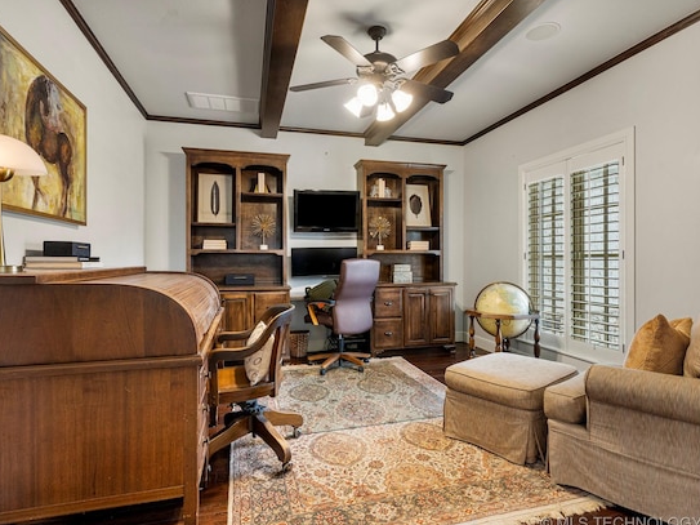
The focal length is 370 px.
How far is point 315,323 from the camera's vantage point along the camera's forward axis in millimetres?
3868

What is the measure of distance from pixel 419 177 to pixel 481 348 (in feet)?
7.76

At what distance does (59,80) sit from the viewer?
2.26 meters

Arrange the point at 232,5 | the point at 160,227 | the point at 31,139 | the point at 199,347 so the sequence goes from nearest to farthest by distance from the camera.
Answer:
1. the point at 199,347
2. the point at 31,139
3. the point at 232,5
4. the point at 160,227

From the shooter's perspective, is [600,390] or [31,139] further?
[31,139]

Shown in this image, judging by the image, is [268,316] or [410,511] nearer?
[410,511]

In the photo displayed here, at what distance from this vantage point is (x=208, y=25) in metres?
2.53

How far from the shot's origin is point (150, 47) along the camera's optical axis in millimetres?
2819

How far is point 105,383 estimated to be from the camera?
1.35 metres

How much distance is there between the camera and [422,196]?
4921 mm

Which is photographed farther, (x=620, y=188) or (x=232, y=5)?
(x=620, y=188)

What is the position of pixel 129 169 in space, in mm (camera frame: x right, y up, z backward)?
(-2104, 889, -3588)

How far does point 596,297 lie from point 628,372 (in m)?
1.80

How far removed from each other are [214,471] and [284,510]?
0.56m

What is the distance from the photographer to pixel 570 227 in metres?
3.33

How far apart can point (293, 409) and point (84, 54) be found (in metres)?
2.90

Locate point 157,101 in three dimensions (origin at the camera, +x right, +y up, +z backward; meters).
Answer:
(-1.93, 1.63, -3.78)

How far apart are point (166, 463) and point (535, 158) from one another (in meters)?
3.96

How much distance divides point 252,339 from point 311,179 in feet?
9.46

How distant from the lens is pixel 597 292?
3.06 meters

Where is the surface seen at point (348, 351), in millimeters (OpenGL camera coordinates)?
(-7, -1088, -4465)

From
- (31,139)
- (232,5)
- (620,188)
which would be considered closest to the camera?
(31,139)

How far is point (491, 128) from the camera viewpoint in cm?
440
